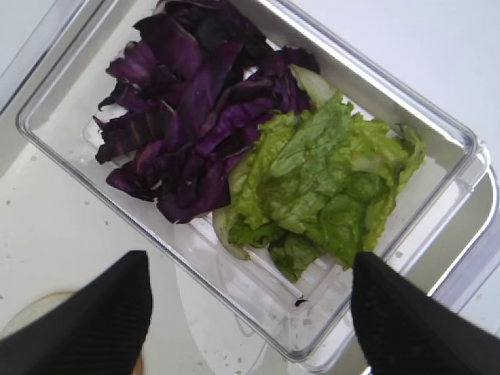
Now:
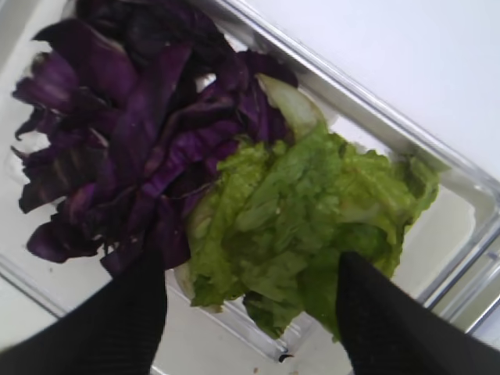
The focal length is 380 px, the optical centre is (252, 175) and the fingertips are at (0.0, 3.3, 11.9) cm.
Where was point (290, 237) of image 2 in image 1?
[312, 181]
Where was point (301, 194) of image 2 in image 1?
[322, 146]
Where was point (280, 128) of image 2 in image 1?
[304, 105]
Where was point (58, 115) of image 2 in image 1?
[137, 89]
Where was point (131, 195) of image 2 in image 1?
[188, 150]
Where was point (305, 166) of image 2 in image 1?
[325, 125]
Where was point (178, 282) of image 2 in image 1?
[215, 230]
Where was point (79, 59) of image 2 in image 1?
[161, 45]
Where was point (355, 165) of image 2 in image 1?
[362, 128]
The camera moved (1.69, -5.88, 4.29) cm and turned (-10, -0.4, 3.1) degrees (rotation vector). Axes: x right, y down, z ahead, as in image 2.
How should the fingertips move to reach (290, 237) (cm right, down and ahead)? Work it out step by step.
In image 1: (312, 181)
Lens distortion: small
Without the rotation = (312, 181) rotated by (10, 0.4, -3.1) degrees = (314, 111)
Disparity in y = 111 − 237 = -126 px
Pixels from centre = 111 − 175 = -64 px
Depth = (focal length × move down − pixels from centre × move ahead) / disparity = (380 × (-5.88) − (-64) × 4.29) / (-126) = (-2234.4 − (-274.56)) / (-126) = -1959.84 / (-126) = 15.6 cm
Right of the camera = (x − centre x) × depth / focal length = (290 − 252) × 15.6 / 380 = 1.6 cm
Down from the camera = (y − centre y) × depth / focal length = (237 − 175) × 15.6 / 380 = 2.5 cm
From the fingertips = (right, down, depth) − fingertips = (1.6, 2.5, 15.6) − (0.0, 3.3, 11.9) = (1.6, -0.8, 3.7) cm
Between the fingers? no
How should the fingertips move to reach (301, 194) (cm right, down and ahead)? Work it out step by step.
In image 1: (322, 146)
Lens distortion: small
Without the rotation = (322, 146) rotated by (10, 0.4, -3.1) degrees = (323, 74)
Disparity in y = 74 − 194 = -120 px
Pixels from centre = 74 − 175 = -101 px
Depth = (focal length × move down − pixels from centre × move ahead) / disparity = (380 × (-5.88) − (-101) × 4.29) / (-120) = (-2234.4 − (-433.29)) / (-120) = -1801.11 / (-120) = 15.0 cm
Right of the camera = (x − centre x) × depth / focal length = (301 − 252) × 15.0 / 380 = 1.9 cm
Down from the camera = (y − centre y) × depth / focal length = (194 − 175) × 15.0 / 380 = 0.8 cm
From the fingertips = (right, down, depth) − fingertips = (1.9, 0.8, 15.0) − (0.0, 3.3, 11.9) = (1.9, -2.5, 3.1) cm
Between the fingers? no
